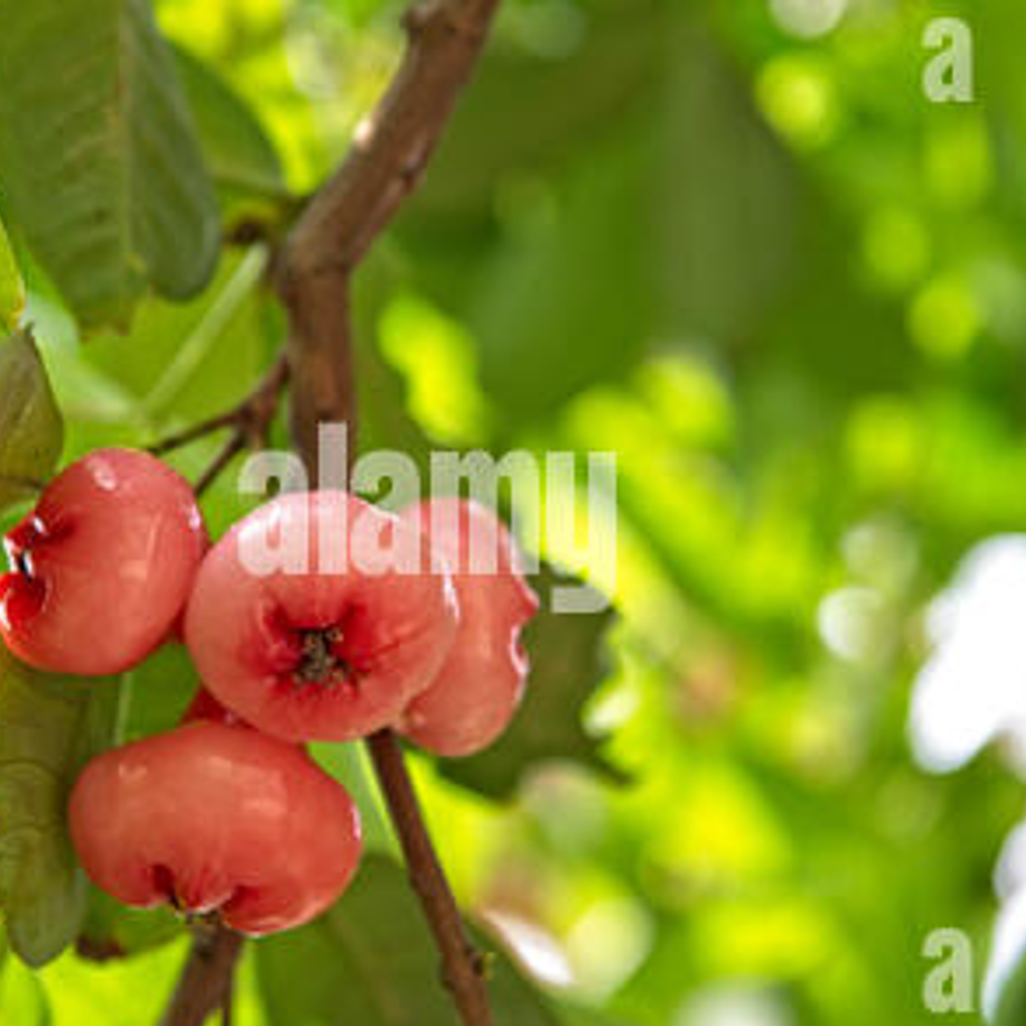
[request] Depth estimate for the green leaf located at column 26, row 789, please. (in inches)
[reply] 18
